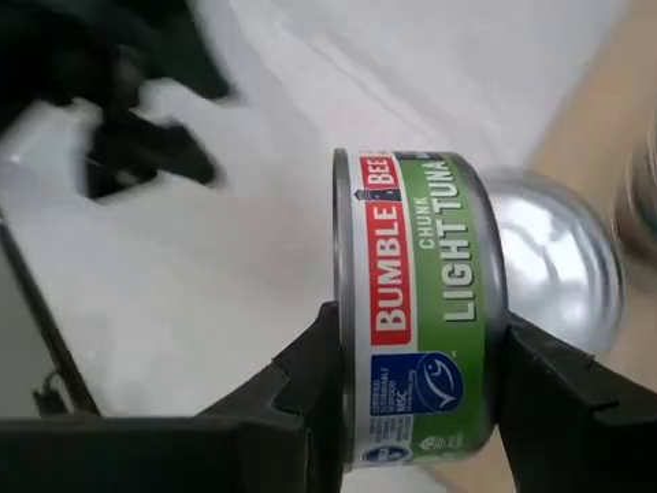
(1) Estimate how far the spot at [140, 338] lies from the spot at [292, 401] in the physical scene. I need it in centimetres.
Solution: 47.4
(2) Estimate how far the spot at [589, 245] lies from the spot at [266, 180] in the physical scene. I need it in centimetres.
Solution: 37.1
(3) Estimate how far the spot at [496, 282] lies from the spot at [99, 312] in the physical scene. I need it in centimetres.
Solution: 52.4
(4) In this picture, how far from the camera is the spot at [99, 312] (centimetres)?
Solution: 52.1
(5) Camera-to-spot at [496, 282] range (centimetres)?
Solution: 8.9
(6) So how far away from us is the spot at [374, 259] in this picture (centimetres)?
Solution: 9.0
